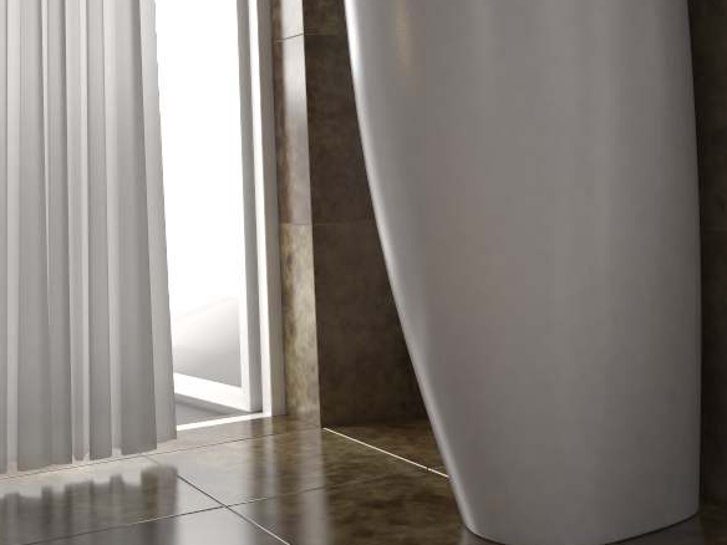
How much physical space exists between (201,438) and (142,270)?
36cm

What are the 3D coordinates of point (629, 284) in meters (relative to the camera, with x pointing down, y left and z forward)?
(0.01, -0.31, 1.32)

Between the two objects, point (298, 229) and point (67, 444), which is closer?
point (67, 444)

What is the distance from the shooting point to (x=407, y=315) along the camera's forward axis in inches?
55.8

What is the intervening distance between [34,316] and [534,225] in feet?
2.76

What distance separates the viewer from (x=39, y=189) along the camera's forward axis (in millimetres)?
1700

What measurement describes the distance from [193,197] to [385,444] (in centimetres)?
72

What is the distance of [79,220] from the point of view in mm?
1757

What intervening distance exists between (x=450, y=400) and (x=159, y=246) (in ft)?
2.20

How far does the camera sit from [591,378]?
1.33 metres

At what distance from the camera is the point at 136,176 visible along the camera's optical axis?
1773 mm

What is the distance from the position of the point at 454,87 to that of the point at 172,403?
34.1 inches

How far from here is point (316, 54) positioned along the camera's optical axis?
2007 millimetres

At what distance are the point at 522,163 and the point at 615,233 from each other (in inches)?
5.4

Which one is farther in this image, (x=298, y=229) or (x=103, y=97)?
(x=298, y=229)

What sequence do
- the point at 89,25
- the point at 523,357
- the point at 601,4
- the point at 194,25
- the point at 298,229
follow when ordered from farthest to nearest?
1. the point at 194,25
2. the point at 298,229
3. the point at 89,25
4. the point at 523,357
5. the point at 601,4

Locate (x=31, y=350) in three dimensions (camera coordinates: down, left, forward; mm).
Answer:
(119, 514, 1713)

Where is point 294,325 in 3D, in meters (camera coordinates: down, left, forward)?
(0.10, 0.13, 2.11)

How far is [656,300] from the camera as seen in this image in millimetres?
1348

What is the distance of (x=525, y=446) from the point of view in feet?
4.45

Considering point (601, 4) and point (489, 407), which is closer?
point (601, 4)

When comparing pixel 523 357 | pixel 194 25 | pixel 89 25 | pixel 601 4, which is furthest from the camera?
pixel 194 25

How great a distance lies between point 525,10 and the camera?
1.23m
